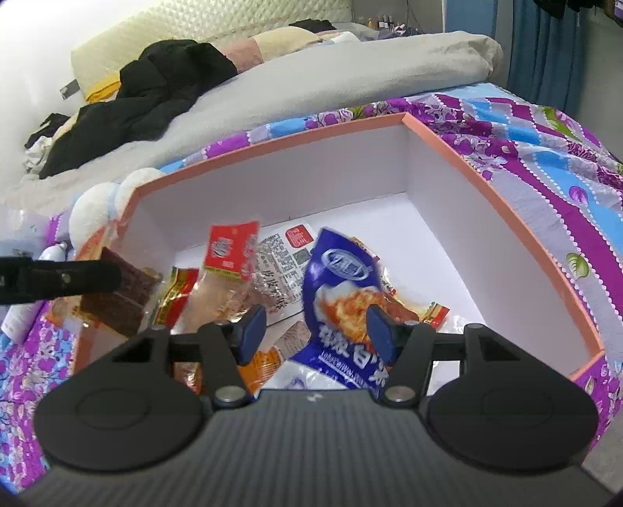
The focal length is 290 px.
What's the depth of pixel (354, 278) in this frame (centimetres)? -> Its depth is about 19 centimetres.
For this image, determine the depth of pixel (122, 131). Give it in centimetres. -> I'd estimate 57 centimetres.
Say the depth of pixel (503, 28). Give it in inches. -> About 51 inches from the camera.
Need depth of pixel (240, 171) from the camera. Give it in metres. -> The depth is 0.31 metres.
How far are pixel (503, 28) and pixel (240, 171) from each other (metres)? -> I'd say 2.22 metres.
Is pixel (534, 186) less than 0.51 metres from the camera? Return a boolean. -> true
